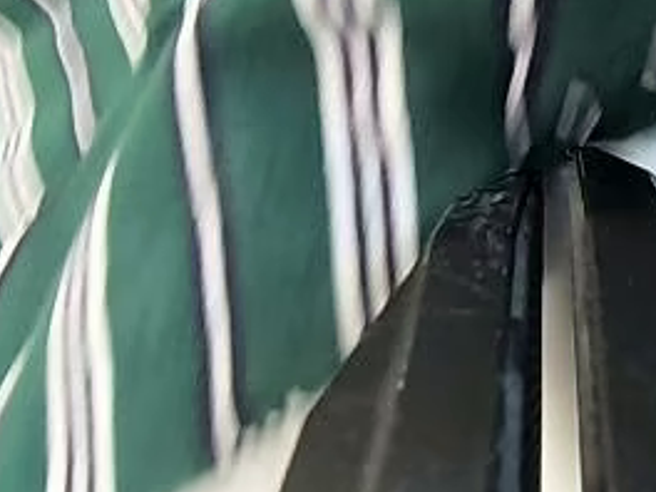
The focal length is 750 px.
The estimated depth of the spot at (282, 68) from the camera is 3.6 inches.
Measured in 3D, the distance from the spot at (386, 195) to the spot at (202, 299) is 1.0 inches.
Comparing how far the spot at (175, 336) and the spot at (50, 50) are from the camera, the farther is the spot at (50, 50).
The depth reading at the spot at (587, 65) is 3.1 inches.
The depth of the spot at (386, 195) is 3.5 inches.
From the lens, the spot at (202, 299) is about 3.9 inches away.
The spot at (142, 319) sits 4.1 inches from the camera.
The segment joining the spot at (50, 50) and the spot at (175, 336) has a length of 3.7 inches.
